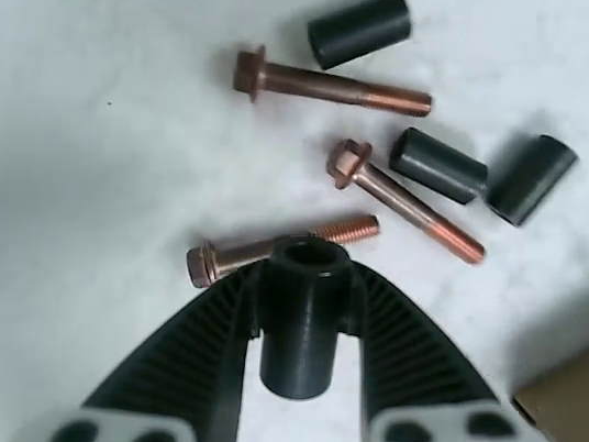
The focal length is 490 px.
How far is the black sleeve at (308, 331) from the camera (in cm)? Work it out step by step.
Physical size ≈ 4.3 cm
Edge pixels: (308, 235), (308, 398)
Apparent size = 398 - 235 = 163 px
Distance = focal length * physical size / apparent size = 490 * 4.3 / 163 = 12.9 cm
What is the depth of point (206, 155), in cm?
18.4
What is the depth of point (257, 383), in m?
0.205
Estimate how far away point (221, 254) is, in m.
0.183
